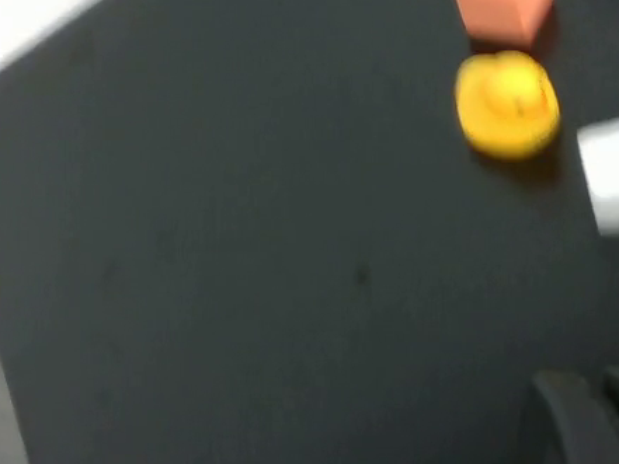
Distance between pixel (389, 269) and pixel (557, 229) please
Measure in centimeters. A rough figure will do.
9 cm
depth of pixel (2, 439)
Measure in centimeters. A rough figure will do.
110 cm
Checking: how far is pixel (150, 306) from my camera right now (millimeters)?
517 mm
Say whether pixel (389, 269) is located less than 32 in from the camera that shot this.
Yes
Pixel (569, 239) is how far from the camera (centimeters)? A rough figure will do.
44 cm
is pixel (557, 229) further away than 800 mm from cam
No
